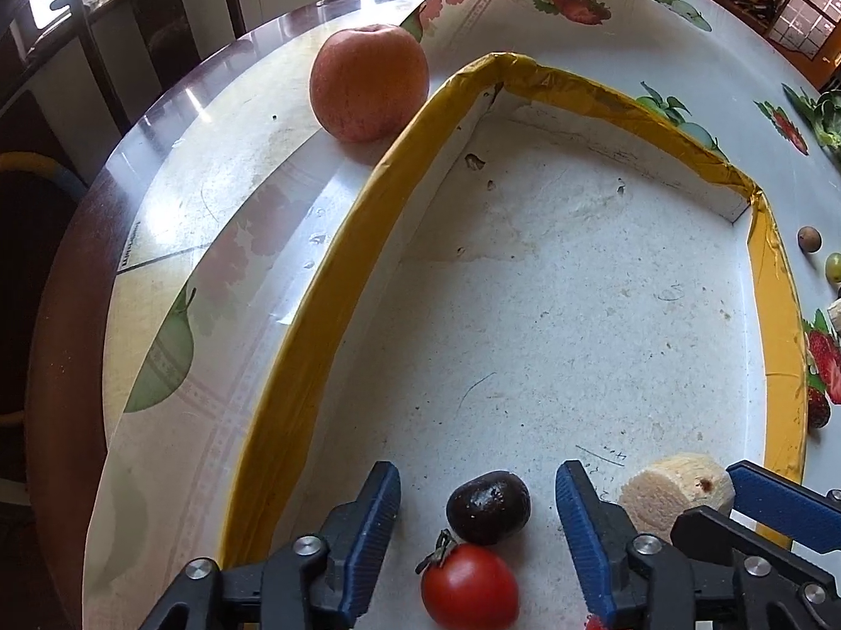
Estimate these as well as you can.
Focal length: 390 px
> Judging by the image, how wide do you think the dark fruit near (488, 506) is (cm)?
2.7
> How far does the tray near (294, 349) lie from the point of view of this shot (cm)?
9.6
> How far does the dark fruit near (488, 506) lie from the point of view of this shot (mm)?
113
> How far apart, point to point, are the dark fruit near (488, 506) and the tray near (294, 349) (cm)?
7.2
